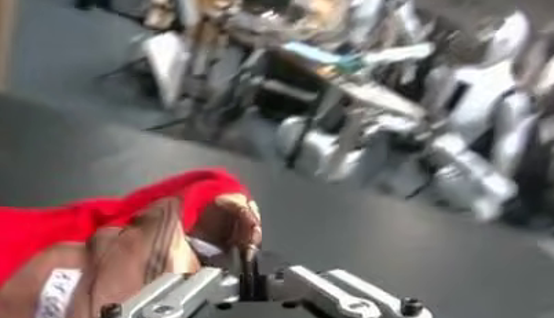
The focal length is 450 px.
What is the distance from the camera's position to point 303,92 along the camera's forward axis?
4.145m

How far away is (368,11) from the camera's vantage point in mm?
2804

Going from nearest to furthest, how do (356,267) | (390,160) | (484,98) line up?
(356,267)
(484,98)
(390,160)

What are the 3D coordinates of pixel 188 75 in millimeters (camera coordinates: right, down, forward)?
(-683, -639, 3394)

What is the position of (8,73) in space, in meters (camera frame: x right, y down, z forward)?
(-1.664, -0.529, 2.633)

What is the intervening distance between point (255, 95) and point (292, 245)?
146.28 inches

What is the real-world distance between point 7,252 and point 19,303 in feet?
0.226

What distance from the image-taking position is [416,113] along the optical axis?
5.908ft

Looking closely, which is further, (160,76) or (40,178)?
(160,76)

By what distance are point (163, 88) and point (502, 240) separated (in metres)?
2.651

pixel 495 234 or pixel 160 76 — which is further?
pixel 160 76

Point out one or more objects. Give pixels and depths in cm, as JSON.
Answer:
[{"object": "white neck label", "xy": [57, 300], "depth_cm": 23.0}]

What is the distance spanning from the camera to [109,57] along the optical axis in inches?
149.98

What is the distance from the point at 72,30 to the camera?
407.4 cm

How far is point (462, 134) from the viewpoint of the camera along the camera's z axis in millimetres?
2023

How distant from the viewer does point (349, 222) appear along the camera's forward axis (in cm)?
59.6

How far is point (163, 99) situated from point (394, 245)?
9.037 feet

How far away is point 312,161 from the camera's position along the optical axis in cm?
295.3
